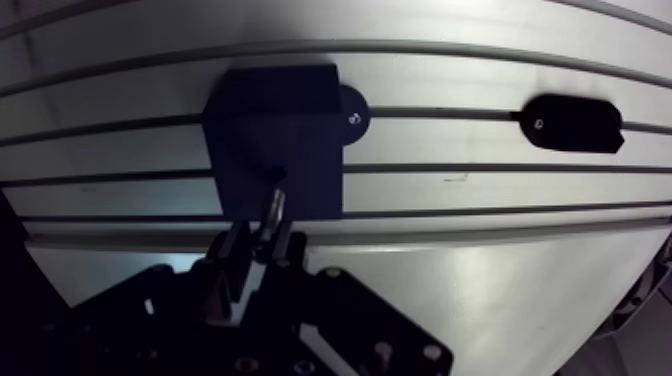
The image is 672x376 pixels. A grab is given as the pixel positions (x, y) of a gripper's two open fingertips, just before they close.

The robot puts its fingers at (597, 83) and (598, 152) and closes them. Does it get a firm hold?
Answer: Yes

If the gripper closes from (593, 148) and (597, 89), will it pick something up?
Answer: Yes

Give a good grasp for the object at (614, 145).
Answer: [[566, 159], [586, 80]]

